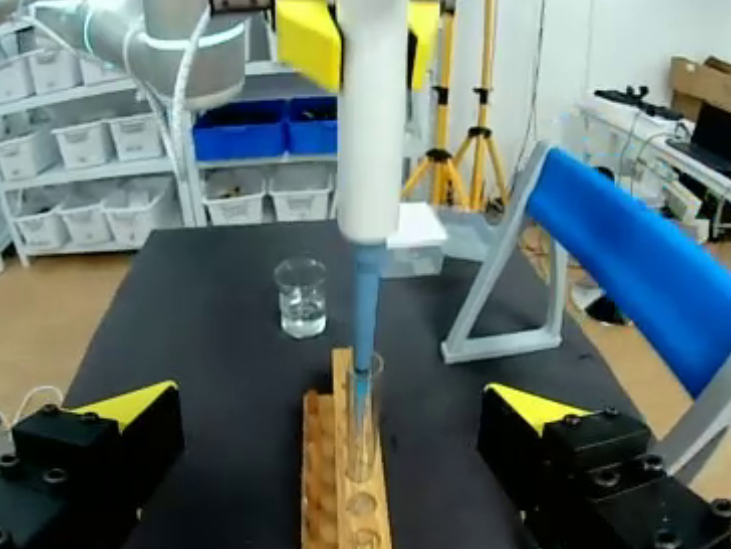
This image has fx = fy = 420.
I want to know how far the test tube seen at (362, 433) is from the camera. Roughly is fine. Reply in plain English. Answer: The depth of the test tube seen at (362, 433) is 26 cm.
whether the spot at pixel (258, 369) is farther from the viewer than the spot at pixel (231, 135) Answer: No.
Give me the range from the camera to the spot at pixel (677, 292). Roughly is fine. Reply in plain English. Answer: The spot at pixel (677, 292) lies at roughly 22 cm from the camera.
Taking 200 cm as the threshold, is the spot at pixel (416, 302) beyond it from the camera? Answer: No.
Which of the spot at pixel (47, 125) and the spot at pixel (517, 539) is at the greater distance from the camera? Reply in plain English. Answer: For the spot at pixel (47, 125) versus the spot at pixel (517, 539), the deeper object is the spot at pixel (47, 125).
The spot at pixel (95, 9) closer than 70 cm to the lens? Answer: Yes.
Please determine how far apart the test tube seen at (362, 433) and the spot at pixel (677, 292) are. Roughly is fine. Reply in plain English. Answer: The vector from the test tube seen at (362, 433) to the spot at pixel (677, 292) has a length of 22 cm.
